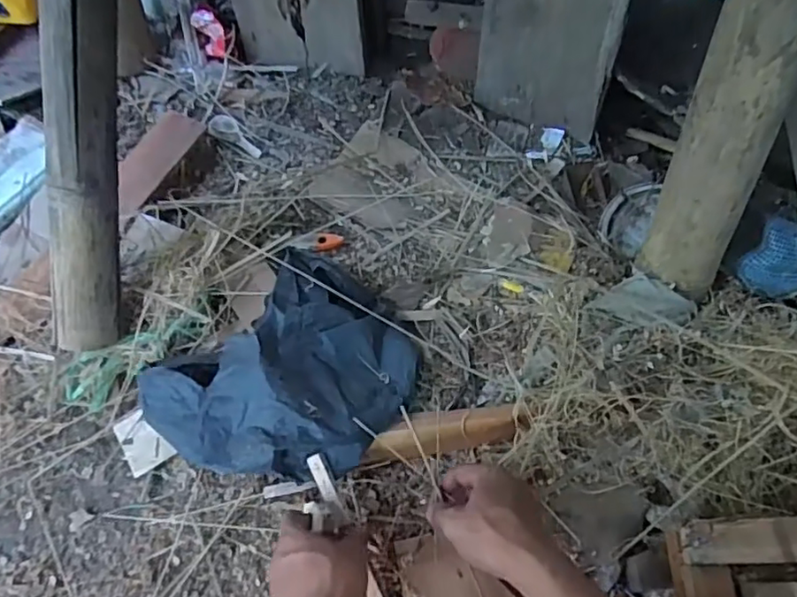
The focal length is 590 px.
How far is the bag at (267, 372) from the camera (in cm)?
57.3
